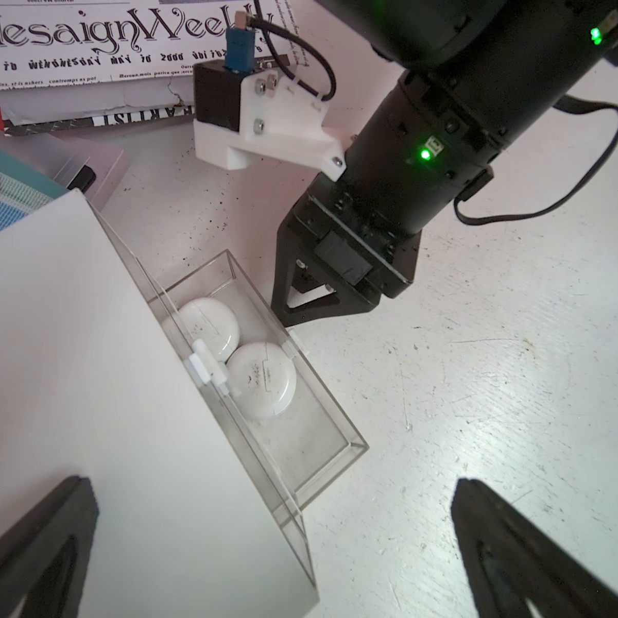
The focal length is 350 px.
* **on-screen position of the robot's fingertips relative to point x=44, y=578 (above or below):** above
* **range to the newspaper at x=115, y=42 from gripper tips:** 32.4 cm
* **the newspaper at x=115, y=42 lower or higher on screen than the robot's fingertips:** higher
